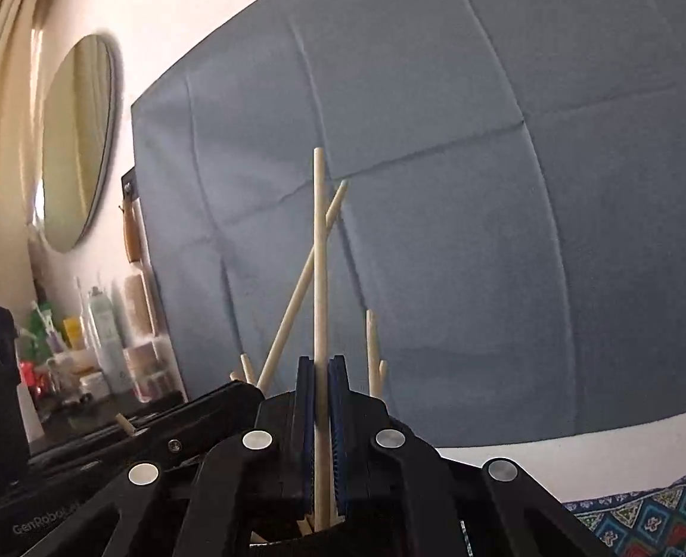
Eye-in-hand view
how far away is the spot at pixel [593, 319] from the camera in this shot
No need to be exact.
Its depth is about 11 in.
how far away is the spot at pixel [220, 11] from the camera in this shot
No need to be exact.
Its depth is about 17 in.
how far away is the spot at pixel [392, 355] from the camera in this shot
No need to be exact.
Its depth is about 15 in.
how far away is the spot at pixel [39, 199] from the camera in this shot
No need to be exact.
Its depth is about 33 in.
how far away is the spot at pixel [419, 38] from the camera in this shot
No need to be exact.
Its depth is about 12 in.
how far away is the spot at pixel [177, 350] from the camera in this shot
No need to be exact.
Its depth is about 22 in.
